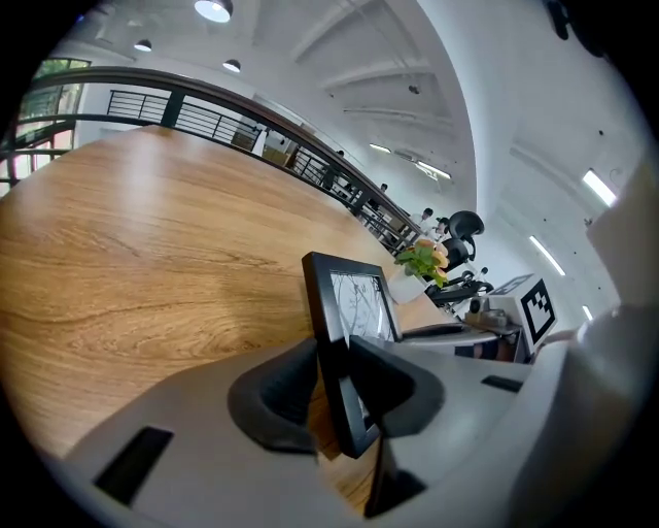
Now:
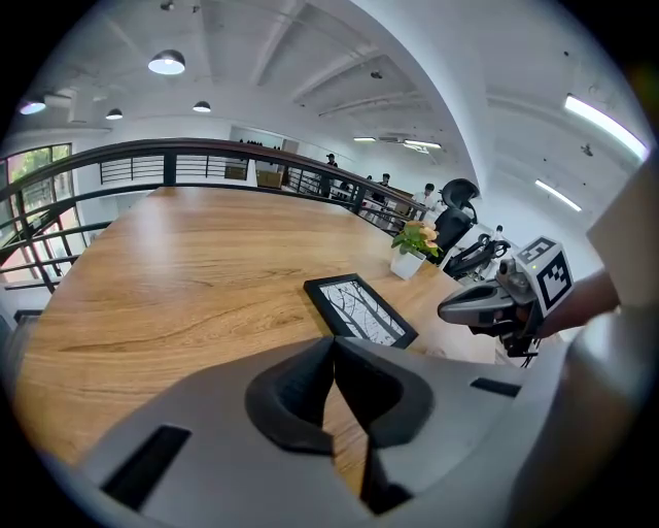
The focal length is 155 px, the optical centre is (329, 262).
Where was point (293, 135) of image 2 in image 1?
[312, 122]
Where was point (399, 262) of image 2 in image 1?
[397, 282]
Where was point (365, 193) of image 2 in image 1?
[367, 199]
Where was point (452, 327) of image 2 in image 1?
hidden
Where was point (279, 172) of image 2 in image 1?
[287, 154]
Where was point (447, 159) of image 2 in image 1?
[452, 191]
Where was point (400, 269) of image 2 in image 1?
[396, 291]
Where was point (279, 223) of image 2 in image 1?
[269, 197]
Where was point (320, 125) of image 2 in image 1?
[342, 120]
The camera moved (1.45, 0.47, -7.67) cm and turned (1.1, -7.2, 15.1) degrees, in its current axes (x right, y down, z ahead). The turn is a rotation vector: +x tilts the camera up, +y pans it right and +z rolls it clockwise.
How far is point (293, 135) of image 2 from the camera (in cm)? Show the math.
Match in image 1: (312, 122)
Lens distortion: too large to triangulate
Depth ≈ 464.2 cm
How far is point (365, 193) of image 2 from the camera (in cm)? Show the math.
Match in image 1: (367, 199)
Lens distortion: small
Corrected for the turn = (367, 199) rotated by (-1.1, 7.2, -15.1) degrees = (370, 190)
Parallax in x = 370 − 365 = 5 px, too small to triangulate
Depth ≈ 121.2 cm
